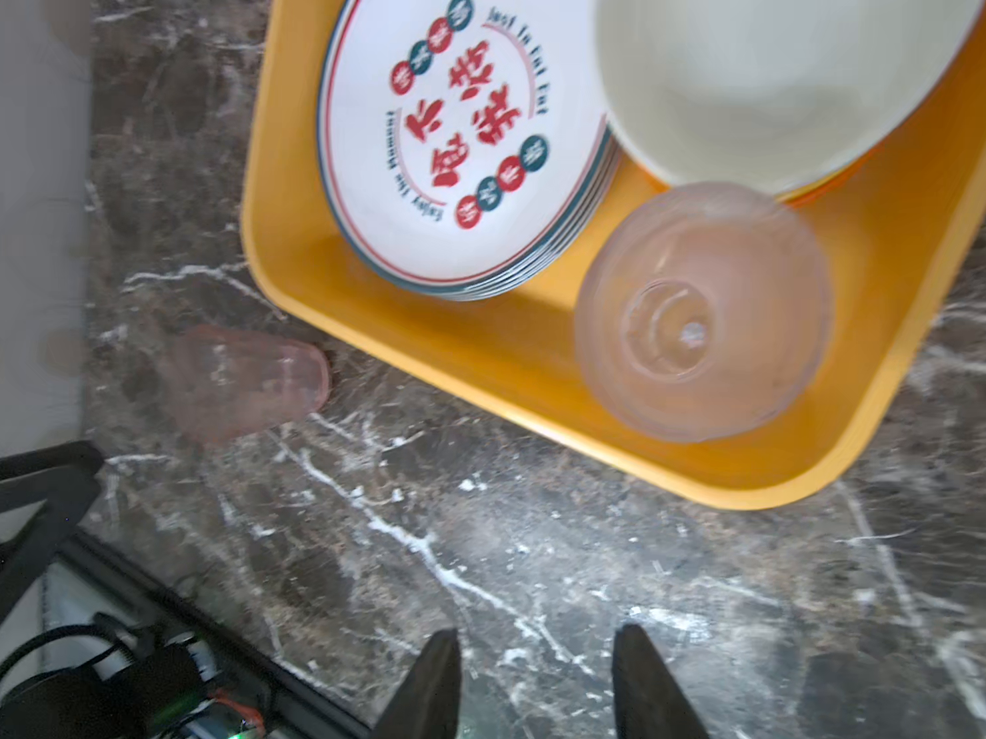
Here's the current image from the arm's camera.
For someone being photographed and looking back at this camera, is the frosted cup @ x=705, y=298 on their right or left? Answer: Left.
Assuming grippers parked at each side edge of the image and the closer one picks things up, will the right gripper pick up the off-white bowl @ x=753, y=92? Answer: Yes.
In a horizontally flipped print of this photo, which half, right or left, should you tell a friend to check for the off-white bowl @ x=753, y=92? Answer: Left.
